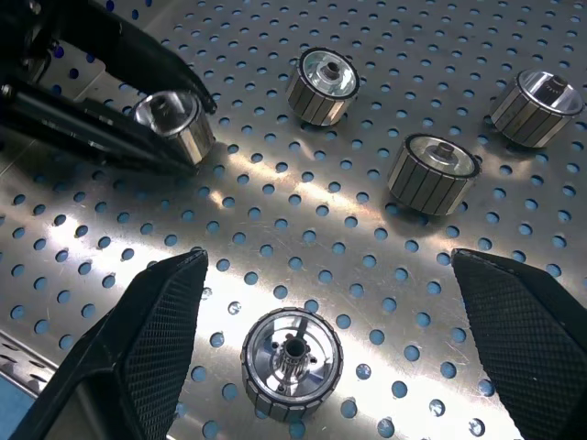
depth of the spot at [548, 371]: 2.6 inches
camera-to-spot at [304, 38] distance: 10.2 inches
the spot at [422, 197] depth from viewpoint: 6.9 inches
the spot at [411, 360] depth from viewpoint: 6.3 inches
measured depth of the spot at [261, 205]: 7.7 inches
the spot at [258, 244] depth from viewpoint: 7.3 inches
the spot at [277, 408] / the spot at [304, 38] distance: 9.3 inches
